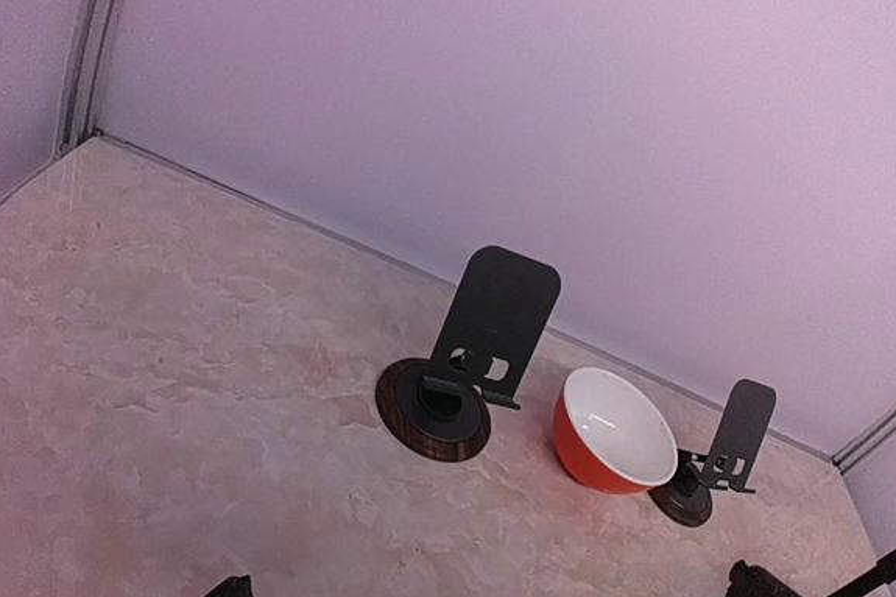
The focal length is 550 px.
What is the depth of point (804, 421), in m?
0.748
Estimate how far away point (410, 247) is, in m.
0.554
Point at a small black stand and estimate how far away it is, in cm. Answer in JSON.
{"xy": [430, 406], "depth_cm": 38.9}
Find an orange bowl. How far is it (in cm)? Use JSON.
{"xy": [614, 441], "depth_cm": 46.0}
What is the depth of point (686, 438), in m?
0.548
